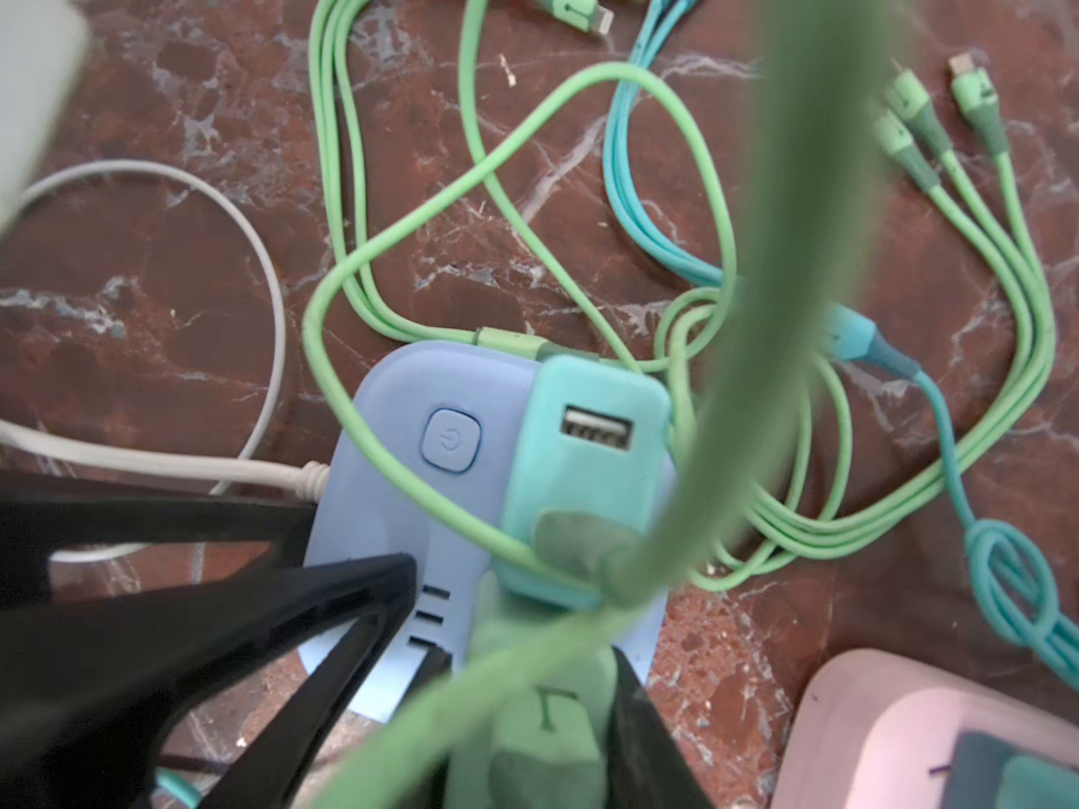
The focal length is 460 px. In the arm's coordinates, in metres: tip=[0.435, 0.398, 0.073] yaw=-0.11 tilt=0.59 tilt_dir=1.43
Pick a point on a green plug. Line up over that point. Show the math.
Green plug: pixel (972, 85)
Where the gripper would land: (512, 667)
Offset right in the image ≈ 0.172 m
Offset up in the image ≈ 0.168 m
Image right, in the arm's axes = (cos(yaw), sin(yaw)) = (cos(-0.11), sin(-0.11)) = (0.994, -0.110)
Image up, in the arm's axes = (-sin(yaw), cos(yaw)) = (0.110, 0.994)
Move = offset right × image right + offset up × image up = 0.172 × (0.994, -0.110) + 0.168 × (0.110, 0.994) = (0.189, 0.148) m
Target = tip + move = (0.435, 0.398) + (0.189, 0.148) = (0.624, 0.546) m
Length of the move = √(0.189² + 0.148²) = 0.240 m
Lined up already (within 0.02 m)? 0.240 ≥ 0.02, so no
